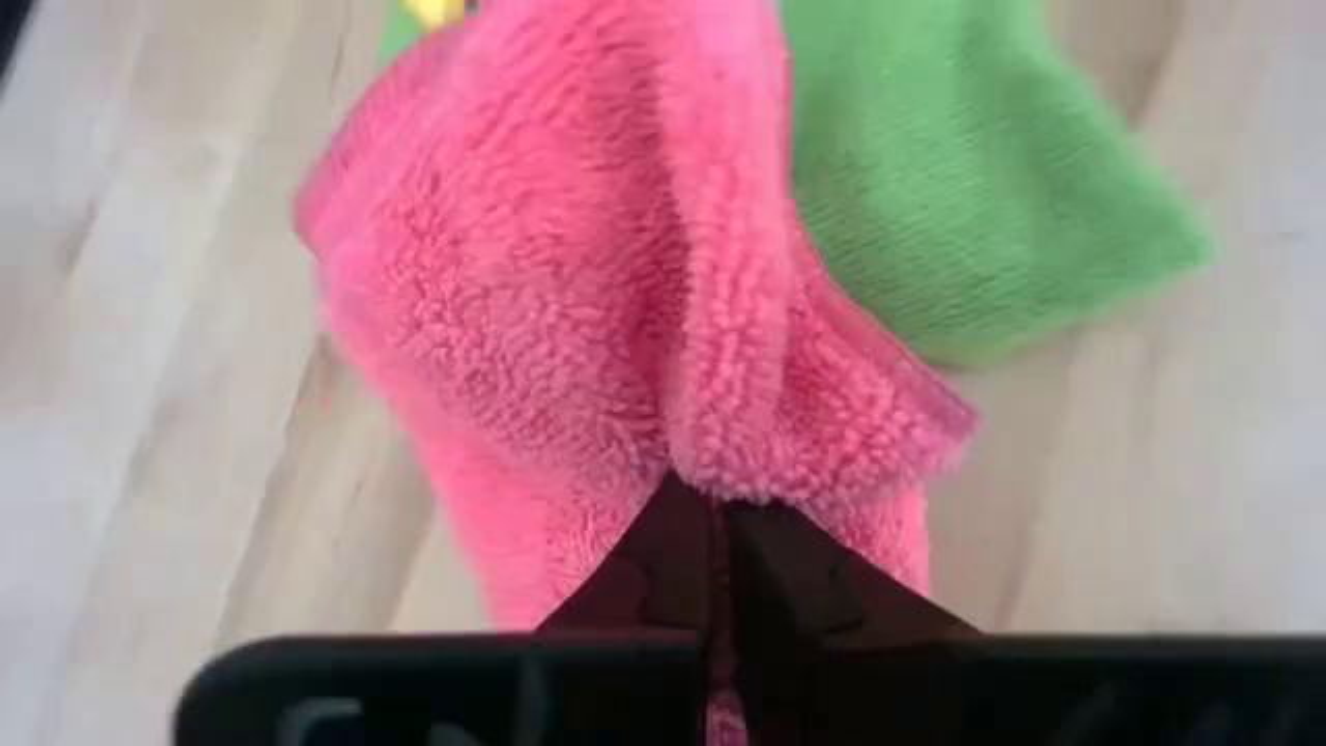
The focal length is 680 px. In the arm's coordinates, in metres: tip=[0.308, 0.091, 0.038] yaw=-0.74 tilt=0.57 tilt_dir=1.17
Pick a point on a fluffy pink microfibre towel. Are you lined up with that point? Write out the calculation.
Fluffy pink microfibre towel: pixel (601, 330)
Where the gripper would land: (744, 493)
Gap right in the picture ≈ -0.016 m
Gap up in the picture ≈ 0.023 m
Picture right, in the arm's axes = (cos(yaw), sin(yaw)) = (cos(-0.74), sin(-0.74)) = (0.738, -0.674)
Picture up, in the arm's axes = (-sin(yaw), cos(yaw)) = (0.674, 0.738)
Move = gap right × picture right + gap up × picture up = -0.016 × (0.738, -0.674) + 0.023 × (0.674, 0.738) = (0.004, 0.028) m
Goal = tip + move = (0.308, 0.091) + (0.004, 0.028) = (0.312, 0.119) m
Distance to move = √(0.004² + 0.028²) = 0.028 m
Lined up (within 0.02 m)? 0.028 ≥ 0.02, so no
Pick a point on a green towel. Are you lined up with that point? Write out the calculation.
Green towel: pixel (991, 214)
Where the gripper would land: (744, 493)
Gap right in the picture ≈ 0.053 m
Gap up in the picture ≈ 0.058 m
Picture right, in the arm's axes = (cos(yaw), sin(yaw)) = (cos(-0.74), sin(-0.74)) = (0.738, -0.674)
Picture up, in the arm's axes = (-sin(yaw), cos(yaw)) = (0.674, 0.738)
Move = gap right × picture right + gap up × picture up = 0.053 × (0.738, -0.674) + 0.058 × (0.674, 0.738) = (0.078, 0.007) m
Goal = tip + move = (0.308, 0.091) + (0.078, 0.007) = (0.386, 0.098) m
Distance to move = √(0.078² + 0.007²) = 0.078 m
Lined up (within 0.02 m)? 0.078 ≥ 0.02, so no
